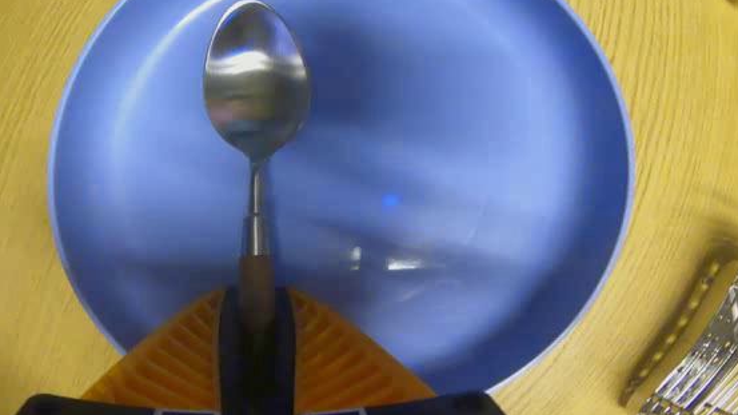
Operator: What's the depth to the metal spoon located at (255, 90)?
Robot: Roughly 13.9 cm
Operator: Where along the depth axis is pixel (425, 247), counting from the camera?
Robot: Roughly 15.0 cm
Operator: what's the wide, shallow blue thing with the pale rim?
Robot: it looks like a blue plate or shallow dish.
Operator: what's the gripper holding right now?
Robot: a spoon, by its handle
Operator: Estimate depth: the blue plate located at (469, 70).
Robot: Roughly 15.2 cm
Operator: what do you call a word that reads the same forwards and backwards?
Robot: it's called a palindrome.
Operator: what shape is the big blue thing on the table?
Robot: it's round, like a wide circle.
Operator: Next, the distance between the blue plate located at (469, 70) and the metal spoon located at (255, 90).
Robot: Roughly 7.8 cm
